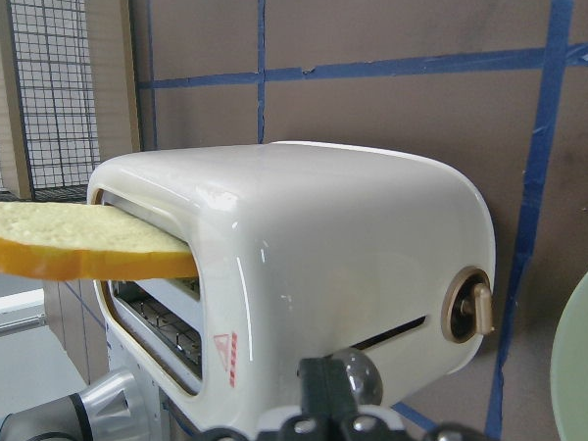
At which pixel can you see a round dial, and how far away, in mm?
[467,307], 222 mm

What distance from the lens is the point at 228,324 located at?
0.578 feet

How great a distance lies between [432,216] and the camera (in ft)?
0.72

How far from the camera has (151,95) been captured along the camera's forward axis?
1.945ft

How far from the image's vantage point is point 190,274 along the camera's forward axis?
21.1 cm

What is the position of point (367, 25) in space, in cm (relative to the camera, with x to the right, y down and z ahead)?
(4.9, -13.2, 30.6)

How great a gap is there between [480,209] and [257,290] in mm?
139

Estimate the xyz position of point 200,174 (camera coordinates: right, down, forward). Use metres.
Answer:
(-0.043, -0.021, 0.209)

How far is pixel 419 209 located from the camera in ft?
0.71

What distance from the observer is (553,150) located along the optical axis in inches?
8.95

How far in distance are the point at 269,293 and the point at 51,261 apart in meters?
0.09

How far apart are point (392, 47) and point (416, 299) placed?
172 mm

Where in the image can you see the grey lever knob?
(357, 376)

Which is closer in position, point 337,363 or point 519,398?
point 337,363

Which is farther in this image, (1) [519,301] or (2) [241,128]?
(2) [241,128]

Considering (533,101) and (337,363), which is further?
(533,101)

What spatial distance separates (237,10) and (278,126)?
0.396ft

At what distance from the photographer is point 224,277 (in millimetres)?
174

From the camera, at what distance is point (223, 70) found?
0.45m
